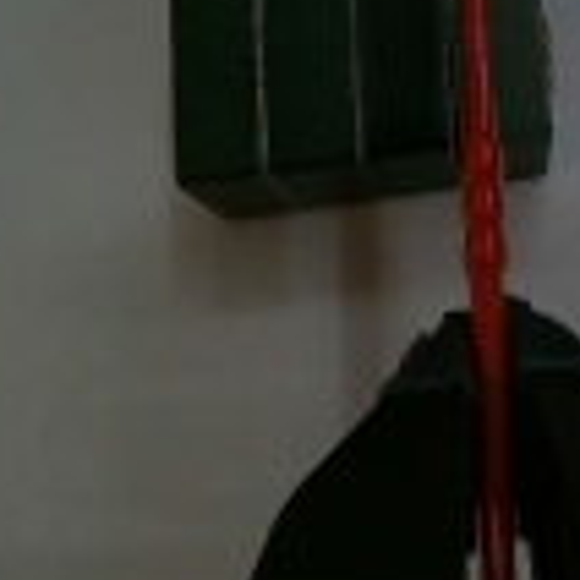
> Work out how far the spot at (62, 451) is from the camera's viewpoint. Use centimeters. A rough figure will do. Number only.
24
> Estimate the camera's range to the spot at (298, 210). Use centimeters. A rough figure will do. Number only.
23
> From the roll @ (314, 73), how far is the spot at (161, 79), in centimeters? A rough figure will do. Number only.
6
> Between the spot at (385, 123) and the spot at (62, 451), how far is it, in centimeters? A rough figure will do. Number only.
11
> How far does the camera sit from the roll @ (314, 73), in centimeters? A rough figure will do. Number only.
20
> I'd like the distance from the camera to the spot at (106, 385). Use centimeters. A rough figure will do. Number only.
24
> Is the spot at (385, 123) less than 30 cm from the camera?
Yes
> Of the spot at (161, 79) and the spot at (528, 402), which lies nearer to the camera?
spot at (528, 402)
